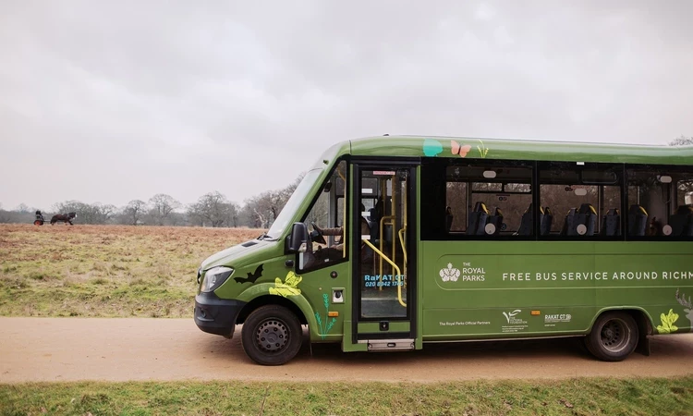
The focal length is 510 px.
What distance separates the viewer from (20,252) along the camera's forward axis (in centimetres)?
2023

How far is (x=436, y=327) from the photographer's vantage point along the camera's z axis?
24.6ft

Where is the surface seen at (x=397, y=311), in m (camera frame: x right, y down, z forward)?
(0.74, 1.50, 7.48)

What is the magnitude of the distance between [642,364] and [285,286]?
5.66 metres

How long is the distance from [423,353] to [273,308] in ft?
8.85

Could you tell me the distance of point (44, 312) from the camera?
11.4 metres

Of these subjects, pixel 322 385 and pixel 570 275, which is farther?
pixel 570 275

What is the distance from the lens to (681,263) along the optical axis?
819cm

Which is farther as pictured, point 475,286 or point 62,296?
point 62,296

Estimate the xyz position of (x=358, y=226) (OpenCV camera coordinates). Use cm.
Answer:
(18, 27, 736)

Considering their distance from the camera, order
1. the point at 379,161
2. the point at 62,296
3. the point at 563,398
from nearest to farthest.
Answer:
the point at 563,398 < the point at 379,161 < the point at 62,296

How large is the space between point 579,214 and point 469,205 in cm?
179

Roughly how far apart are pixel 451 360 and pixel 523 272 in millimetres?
1760

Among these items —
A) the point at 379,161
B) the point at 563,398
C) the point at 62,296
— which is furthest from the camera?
the point at 62,296

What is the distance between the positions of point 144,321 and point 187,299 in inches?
100

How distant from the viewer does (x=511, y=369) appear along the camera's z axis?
7609 mm

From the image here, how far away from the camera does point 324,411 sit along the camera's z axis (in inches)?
227

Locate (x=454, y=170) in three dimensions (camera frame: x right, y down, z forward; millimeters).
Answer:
(1599, -556, 7645)

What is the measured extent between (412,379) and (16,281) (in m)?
12.3

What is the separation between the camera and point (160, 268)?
17.6m

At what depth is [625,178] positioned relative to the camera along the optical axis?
26.6 ft

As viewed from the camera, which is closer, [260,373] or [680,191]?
[260,373]

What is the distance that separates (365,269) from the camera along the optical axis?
7.48 meters
